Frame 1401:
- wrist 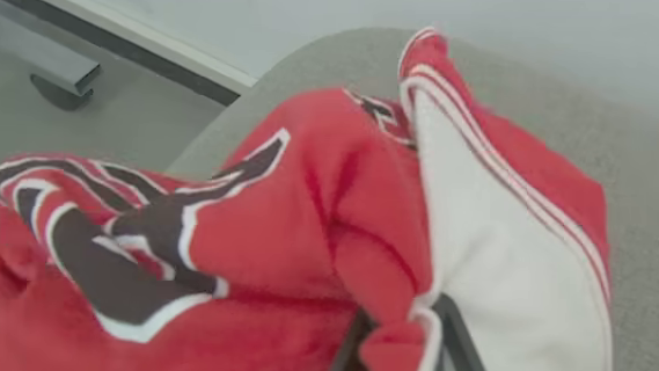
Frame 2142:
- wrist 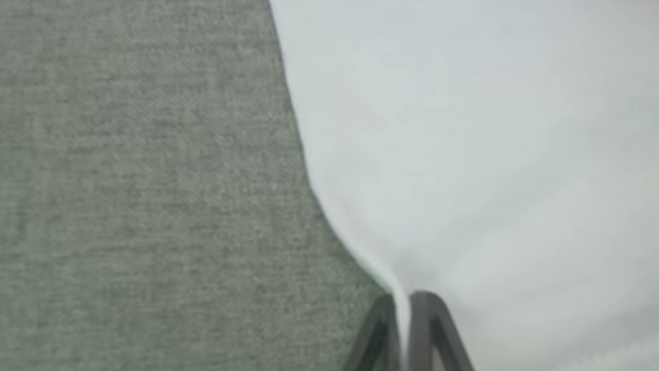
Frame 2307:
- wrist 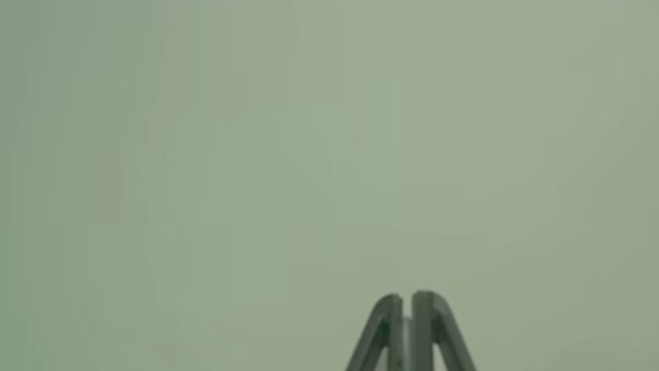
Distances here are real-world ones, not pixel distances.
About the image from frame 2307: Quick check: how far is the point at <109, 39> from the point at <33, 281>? around 0.186 m
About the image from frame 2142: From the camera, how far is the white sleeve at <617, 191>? around 0.107 m
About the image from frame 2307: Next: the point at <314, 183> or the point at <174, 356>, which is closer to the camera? the point at <174, 356>
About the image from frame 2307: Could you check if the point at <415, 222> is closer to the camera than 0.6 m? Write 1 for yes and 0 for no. 1
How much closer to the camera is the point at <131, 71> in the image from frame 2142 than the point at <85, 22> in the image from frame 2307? 0.335 m
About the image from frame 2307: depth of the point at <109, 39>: around 0.459 m
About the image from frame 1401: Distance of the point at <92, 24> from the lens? around 0.700 m
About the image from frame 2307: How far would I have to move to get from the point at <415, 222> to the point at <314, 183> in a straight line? around 0.089 m
